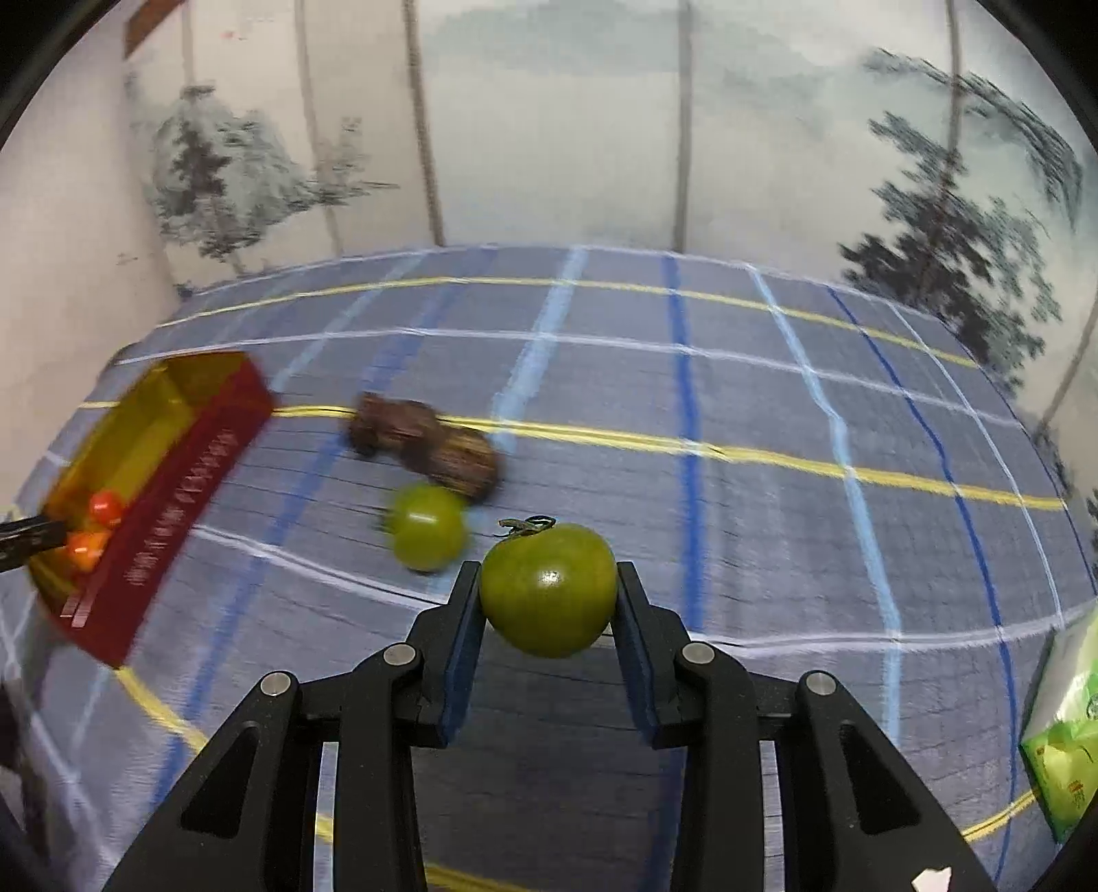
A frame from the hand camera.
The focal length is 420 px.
Q: how far is it the checked cloth near column 755, row 385 to the green tomato near column 547, row 589
Give it in centimeters. Answer in JSON.
A: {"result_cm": 23.2}
Q: Would you mind estimating how wide the green tomato near column 547, row 589 is (centimeters)? Answer in JSON.
A: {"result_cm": 3.5}
Q: When you look at this photo, can you tell me which of the two, the green tomato near column 547, row 589 or the checked cloth near column 755, row 385, is positioned farther away from the camera that took it? Answer in JSON.
A: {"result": "checked cloth"}
